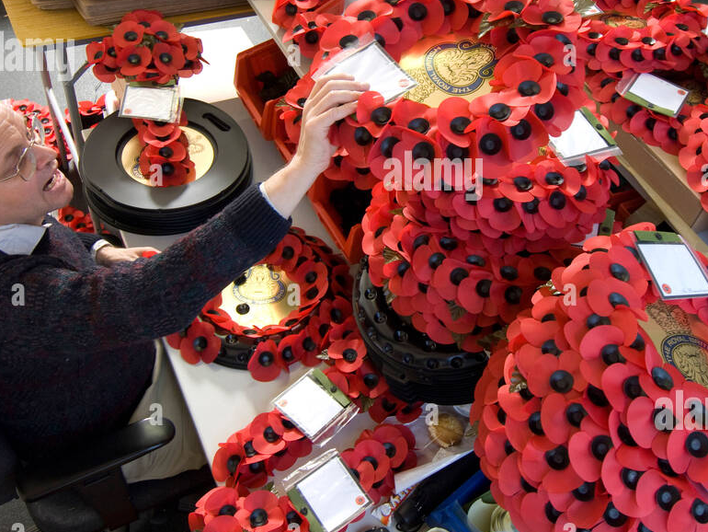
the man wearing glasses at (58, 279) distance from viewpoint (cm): 94.8
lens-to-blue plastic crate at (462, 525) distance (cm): 109.1
